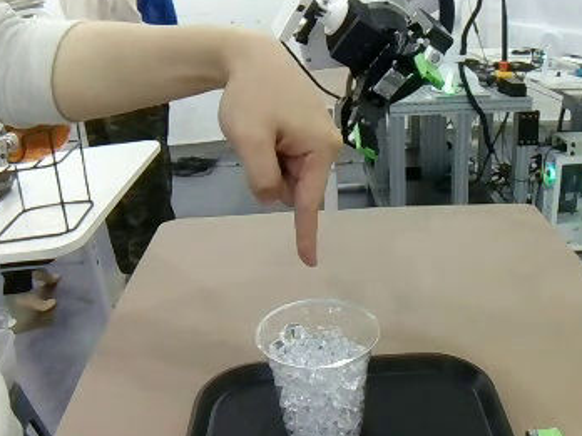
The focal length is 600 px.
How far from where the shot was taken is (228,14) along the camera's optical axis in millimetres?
4047

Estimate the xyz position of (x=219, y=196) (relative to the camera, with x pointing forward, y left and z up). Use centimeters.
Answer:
(355.0, 42.1, 13.2)

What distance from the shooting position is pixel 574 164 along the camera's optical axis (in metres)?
2.53

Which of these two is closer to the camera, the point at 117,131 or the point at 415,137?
the point at 117,131

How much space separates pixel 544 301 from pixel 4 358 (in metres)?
1.16

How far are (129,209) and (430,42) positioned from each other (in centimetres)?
191.7

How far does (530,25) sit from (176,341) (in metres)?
2.35

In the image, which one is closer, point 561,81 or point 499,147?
point 561,81

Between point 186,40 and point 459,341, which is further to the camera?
point 459,341

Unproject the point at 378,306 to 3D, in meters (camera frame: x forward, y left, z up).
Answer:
(0.664, -0.098, -0.099)

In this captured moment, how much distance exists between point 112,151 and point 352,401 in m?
1.04

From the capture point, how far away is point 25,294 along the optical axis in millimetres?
2372

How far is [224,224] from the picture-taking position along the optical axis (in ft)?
2.96

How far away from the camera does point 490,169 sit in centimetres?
277.3

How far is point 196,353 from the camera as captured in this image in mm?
603

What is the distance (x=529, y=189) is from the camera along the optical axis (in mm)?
2624

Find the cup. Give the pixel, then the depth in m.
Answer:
[318,376], 0.403 m

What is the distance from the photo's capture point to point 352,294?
694 mm
